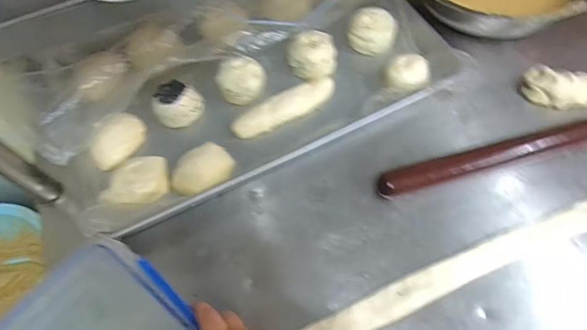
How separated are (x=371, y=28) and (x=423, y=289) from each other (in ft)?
1.41

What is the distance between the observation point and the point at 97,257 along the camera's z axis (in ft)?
1.57

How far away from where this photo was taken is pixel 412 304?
508 millimetres

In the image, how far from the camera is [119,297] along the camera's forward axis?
50.2 centimetres

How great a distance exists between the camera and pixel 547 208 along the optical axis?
1.841ft

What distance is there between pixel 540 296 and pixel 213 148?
0.48 m

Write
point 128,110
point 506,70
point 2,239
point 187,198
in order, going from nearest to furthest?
point 187,198 → point 128,110 → point 506,70 → point 2,239

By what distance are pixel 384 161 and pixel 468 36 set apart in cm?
32.4

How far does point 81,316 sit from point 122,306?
0.05 metres

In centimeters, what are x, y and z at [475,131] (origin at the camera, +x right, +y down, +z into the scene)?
(28.7, -5.2, 64.7)

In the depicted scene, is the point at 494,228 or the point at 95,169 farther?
the point at 95,169

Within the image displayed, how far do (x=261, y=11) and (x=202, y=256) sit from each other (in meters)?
0.48

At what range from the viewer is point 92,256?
47.4 cm

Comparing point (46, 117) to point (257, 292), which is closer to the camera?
point (257, 292)

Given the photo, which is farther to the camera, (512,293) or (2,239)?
(2,239)

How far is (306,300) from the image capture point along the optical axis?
0.54m

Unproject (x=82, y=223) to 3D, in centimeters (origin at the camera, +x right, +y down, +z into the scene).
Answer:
(-27.5, 7.6, 53.4)

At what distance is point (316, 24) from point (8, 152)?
1.690 feet

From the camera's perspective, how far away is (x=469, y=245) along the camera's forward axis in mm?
543

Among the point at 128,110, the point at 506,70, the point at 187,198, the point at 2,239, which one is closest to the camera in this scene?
the point at 187,198

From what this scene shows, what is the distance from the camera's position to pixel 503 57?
0.73m

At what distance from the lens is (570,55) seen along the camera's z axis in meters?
0.71

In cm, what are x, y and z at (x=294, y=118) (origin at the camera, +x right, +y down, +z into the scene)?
(0.2, -7.6, 66.6)
